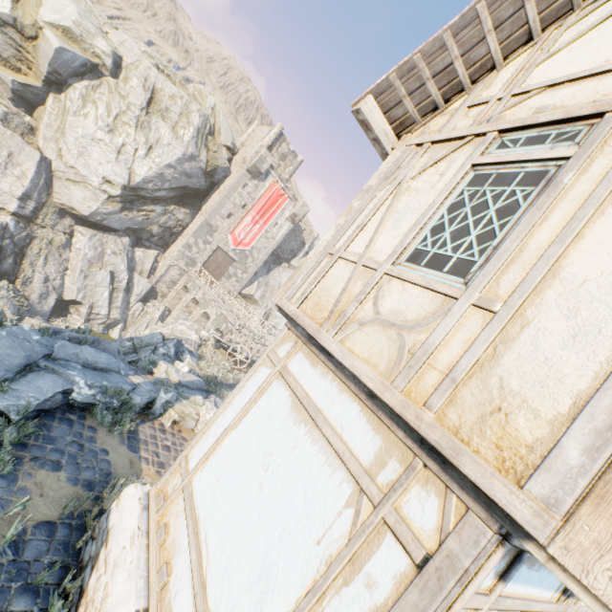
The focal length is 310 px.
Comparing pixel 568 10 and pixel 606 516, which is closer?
pixel 606 516

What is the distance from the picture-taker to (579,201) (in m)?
2.20

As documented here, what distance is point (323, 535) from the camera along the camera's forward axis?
227cm

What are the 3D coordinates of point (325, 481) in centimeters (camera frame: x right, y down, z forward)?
(16, 144, 251)

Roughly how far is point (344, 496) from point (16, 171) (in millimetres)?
30165

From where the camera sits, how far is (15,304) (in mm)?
20250

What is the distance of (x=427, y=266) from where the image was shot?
281cm

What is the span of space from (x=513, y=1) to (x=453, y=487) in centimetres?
525

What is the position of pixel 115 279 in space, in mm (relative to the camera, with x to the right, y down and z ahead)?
(-16843, -2322, 27016)

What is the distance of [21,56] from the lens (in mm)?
22516

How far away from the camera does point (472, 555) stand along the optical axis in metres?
1.65

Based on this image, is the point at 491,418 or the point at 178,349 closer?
the point at 491,418

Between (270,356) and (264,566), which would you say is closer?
(264,566)

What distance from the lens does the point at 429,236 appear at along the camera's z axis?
3018mm

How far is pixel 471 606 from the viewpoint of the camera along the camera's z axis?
1794 millimetres

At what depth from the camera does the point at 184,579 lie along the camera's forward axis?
2916 mm

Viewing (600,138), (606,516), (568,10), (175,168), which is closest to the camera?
(606,516)

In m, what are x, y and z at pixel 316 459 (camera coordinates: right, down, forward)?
(0.10, 1.34, 2.68)

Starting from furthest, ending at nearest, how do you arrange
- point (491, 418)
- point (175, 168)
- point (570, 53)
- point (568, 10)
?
point (175, 168)
point (568, 10)
point (570, 53)
point (491, 418)

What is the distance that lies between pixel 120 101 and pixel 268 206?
15490 millimetres

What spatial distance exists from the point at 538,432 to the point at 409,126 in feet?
15.1

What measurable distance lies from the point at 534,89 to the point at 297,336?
3.79 meters

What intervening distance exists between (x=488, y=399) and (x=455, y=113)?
13.1ft
